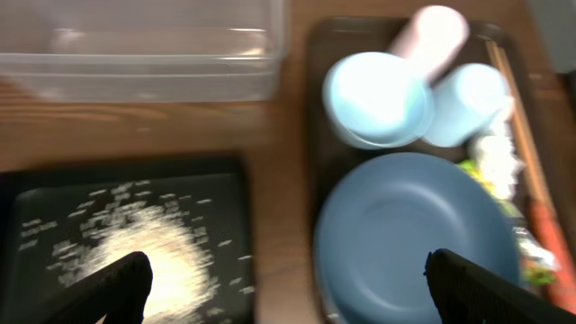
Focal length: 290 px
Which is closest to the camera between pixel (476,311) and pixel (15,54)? pixel (476,311)
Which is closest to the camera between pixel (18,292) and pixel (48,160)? pixel (18,292)
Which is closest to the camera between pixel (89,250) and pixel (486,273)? pixel (486,273)
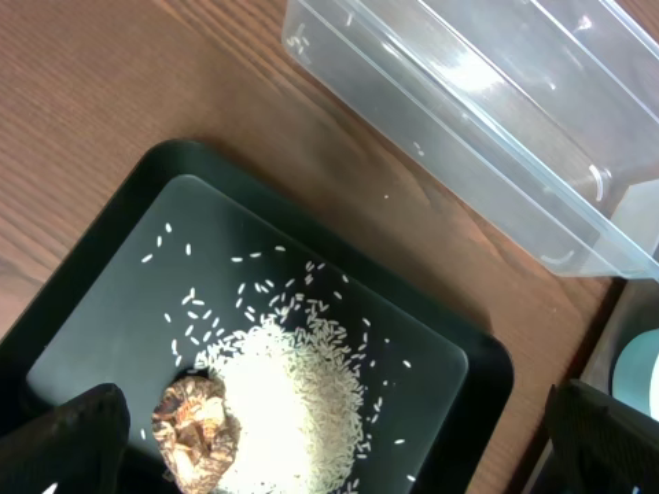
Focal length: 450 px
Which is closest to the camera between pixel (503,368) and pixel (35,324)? pixel (35,324)
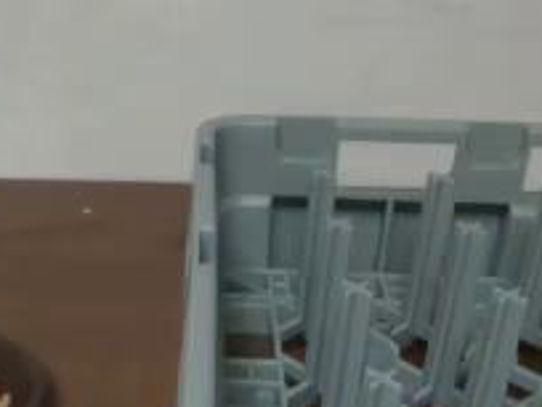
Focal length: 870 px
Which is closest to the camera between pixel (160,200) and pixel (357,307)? pixel (357,307)
